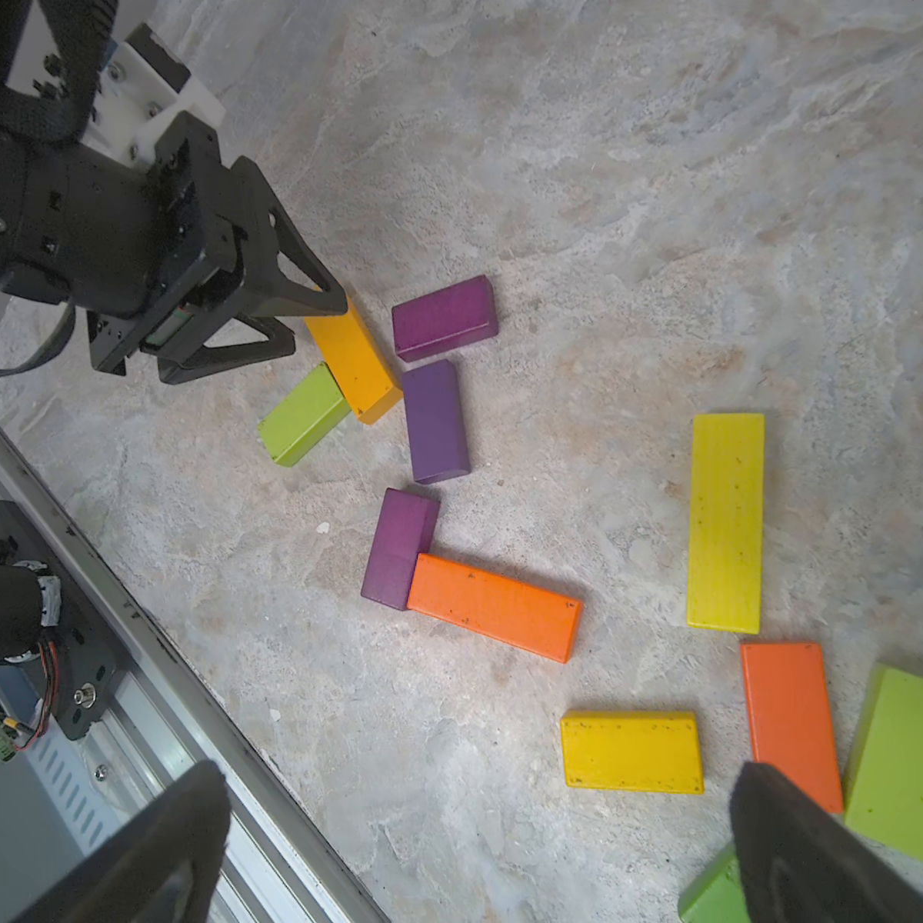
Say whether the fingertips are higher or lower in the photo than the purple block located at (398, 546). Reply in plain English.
The fingertips are lower in the photo.
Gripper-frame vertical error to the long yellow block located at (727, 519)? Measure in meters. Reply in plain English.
The up/down move of the end effector in its own frame that lines it up with the long yellow block located at (727, 519) is 0.027 meters down.
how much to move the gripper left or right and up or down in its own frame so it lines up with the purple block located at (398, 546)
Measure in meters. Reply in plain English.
To center the purple block located at (398, 546) on the tool axis, the gripper moves 0.048 meters to the left and 0.068 meters down.
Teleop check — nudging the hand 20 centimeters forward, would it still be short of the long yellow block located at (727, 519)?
nope
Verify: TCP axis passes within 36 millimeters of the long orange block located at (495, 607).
nope
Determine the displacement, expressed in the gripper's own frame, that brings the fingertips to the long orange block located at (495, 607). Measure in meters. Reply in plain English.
The TCP reaches the long orange block located at (495, 607) after a tool-frame translation of 0.006 meters to the right, 0.081 meters down and 0.149 meters forward.
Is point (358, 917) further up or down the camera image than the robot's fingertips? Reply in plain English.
Point (358, 917) is further down in the camera image.
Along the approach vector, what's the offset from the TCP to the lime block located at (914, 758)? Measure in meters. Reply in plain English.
The forward distance from the fingertips along the tool axis to the lime block located at (914, 758) is 0.073 meters.
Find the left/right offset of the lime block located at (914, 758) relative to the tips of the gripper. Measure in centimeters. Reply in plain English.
The lateral move that lines the hand up with the lime block located at (914, 758) is 16.6 centimeters to the right.
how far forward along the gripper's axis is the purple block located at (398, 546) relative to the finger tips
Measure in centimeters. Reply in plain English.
The fingertips would draw even with the purple block located at (398, 546) after a forward move of 18.3 centimeters.
